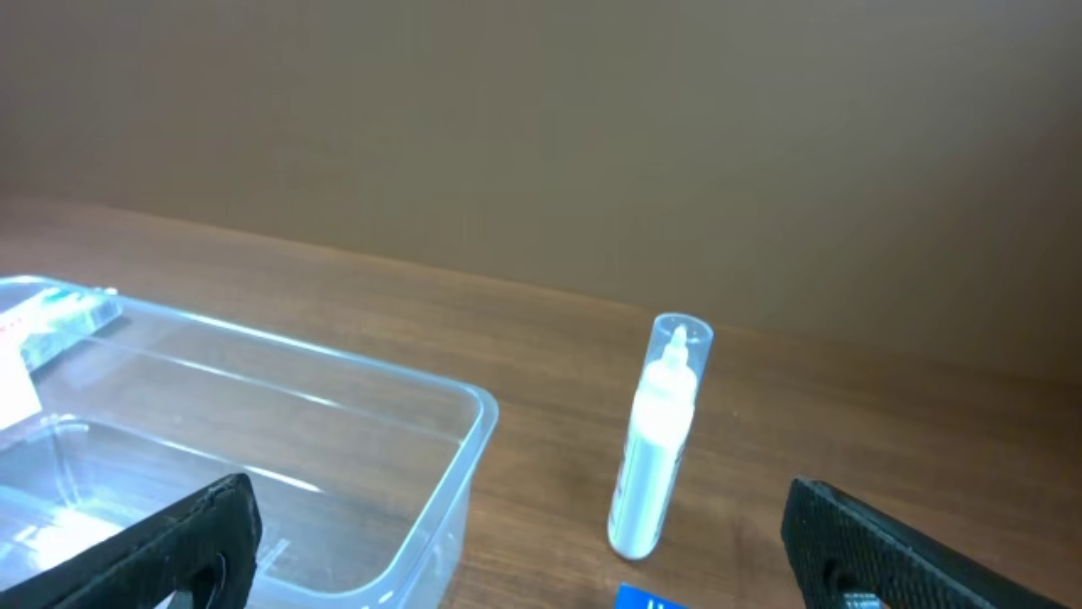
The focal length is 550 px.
Width-wise, the bottle comes in at 1.1 inches.
In this image, the depth of the bottle is roughly 10.6 inches.
